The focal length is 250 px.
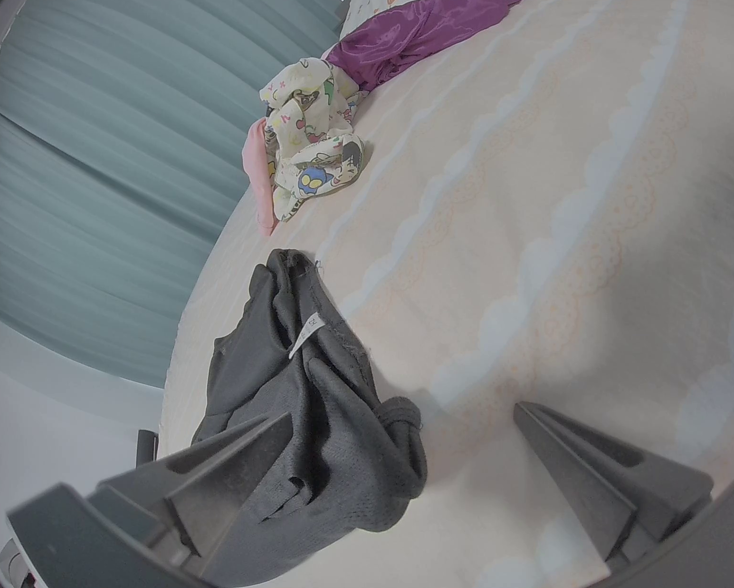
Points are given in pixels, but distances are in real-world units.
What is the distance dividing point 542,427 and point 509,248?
0.07 m

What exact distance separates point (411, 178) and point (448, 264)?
80mm

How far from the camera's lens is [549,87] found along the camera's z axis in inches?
3.76

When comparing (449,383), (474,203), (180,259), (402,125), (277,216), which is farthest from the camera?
(180,259)

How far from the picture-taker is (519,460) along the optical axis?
6.0 centimetres

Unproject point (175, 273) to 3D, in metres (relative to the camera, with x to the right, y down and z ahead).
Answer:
(-1.348, -0.138, 1.503)

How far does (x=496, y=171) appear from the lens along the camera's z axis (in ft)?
0.35

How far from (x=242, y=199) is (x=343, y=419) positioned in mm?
1149

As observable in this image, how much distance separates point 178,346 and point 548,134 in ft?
4.28

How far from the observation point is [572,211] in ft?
0.24

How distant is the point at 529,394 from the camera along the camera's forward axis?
0.218ft

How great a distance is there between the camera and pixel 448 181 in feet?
0.43

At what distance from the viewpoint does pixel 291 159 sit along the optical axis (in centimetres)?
26.5

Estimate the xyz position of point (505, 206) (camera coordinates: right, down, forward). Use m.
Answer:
(0.063, -0.040, 0.098)

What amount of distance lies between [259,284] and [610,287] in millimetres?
239

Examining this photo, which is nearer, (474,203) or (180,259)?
(474,203)

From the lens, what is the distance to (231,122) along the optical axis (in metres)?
1.12

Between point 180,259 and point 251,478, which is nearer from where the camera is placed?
point 251,478

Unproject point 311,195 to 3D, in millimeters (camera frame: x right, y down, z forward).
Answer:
(-62, -107, 257)

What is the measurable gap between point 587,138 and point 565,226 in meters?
0.05

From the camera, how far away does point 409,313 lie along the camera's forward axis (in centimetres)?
11.7

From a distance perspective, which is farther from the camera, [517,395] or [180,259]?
[180,259]

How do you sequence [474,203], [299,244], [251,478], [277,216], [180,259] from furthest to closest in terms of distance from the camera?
[180,259], [277,216], [299,244], [474,203], [251,478]
